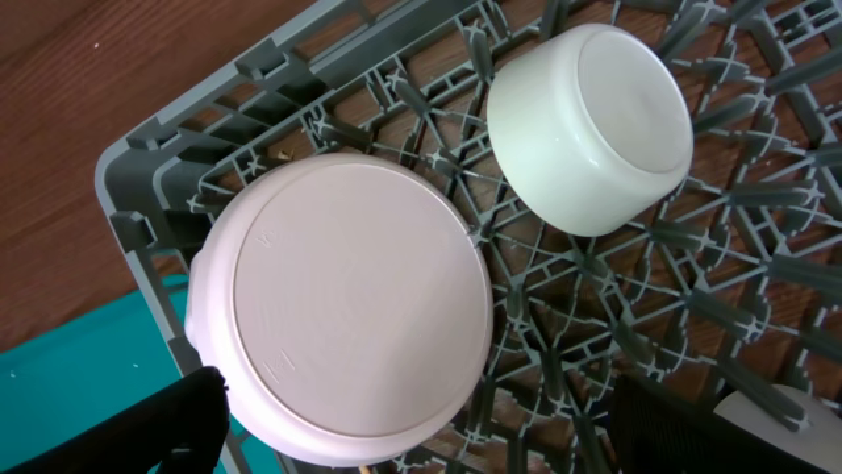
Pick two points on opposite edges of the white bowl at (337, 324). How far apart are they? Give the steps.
Physical span ≈ 16.7 cm
Edge pixels: (264, 175), (421, 442)
Apparent span = √((421 − 264)² + (442 − 175)²) = 310 px
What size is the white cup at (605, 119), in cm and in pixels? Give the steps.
Physical span ≈ 10.5 cm
Edge pixels: (508, 178), (673, 79)
Apparent span = √((673 − 508)² + (178 − 79)²) = 192 px
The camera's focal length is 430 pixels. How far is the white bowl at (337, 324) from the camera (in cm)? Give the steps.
Depth = focal length × physical span / apparent span = 430 × 16.7 / 310 = 23.2 cm
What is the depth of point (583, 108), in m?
0.20
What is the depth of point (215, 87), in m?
0.27
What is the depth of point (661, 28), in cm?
29.3
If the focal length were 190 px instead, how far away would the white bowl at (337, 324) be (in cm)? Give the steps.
Depth = focal length × physical span / apparent span = 190 × 16.7 / 310 = 10.2 cm
